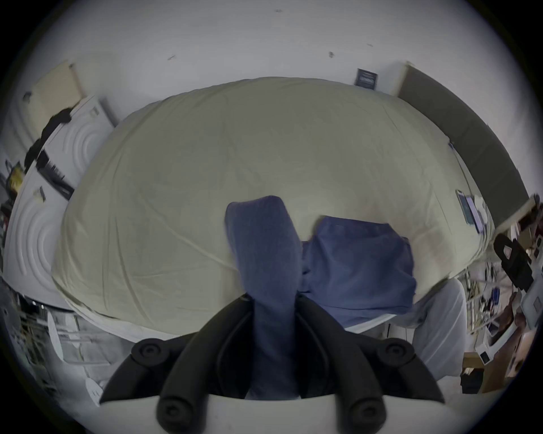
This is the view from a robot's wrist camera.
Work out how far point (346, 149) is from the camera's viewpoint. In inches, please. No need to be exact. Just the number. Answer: 15
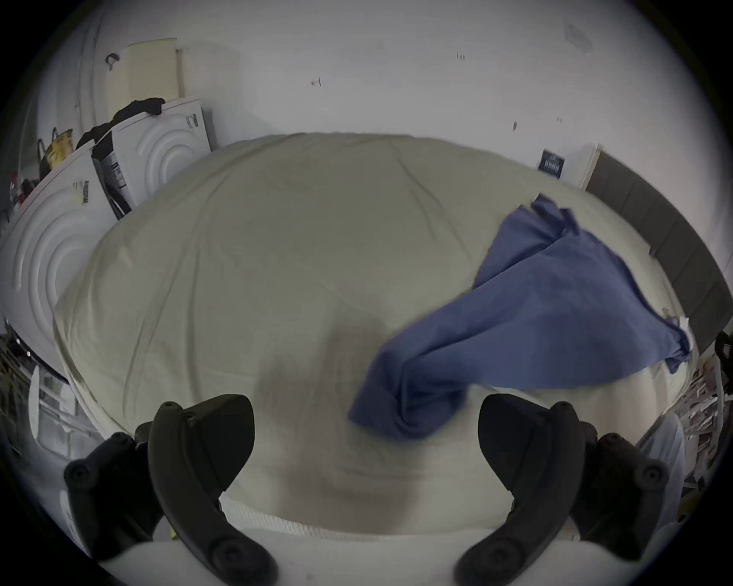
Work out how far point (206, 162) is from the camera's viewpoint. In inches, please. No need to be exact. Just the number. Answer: 22
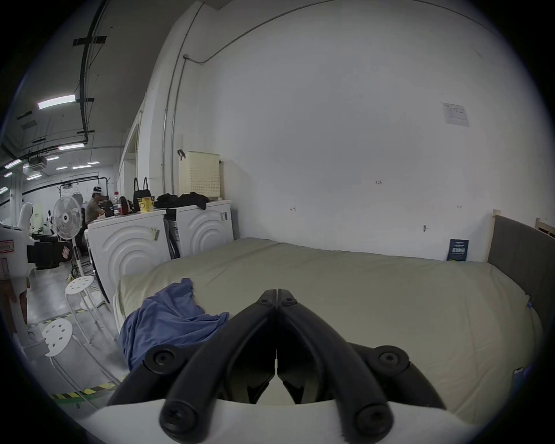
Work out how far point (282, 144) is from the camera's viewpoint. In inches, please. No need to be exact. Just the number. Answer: 49
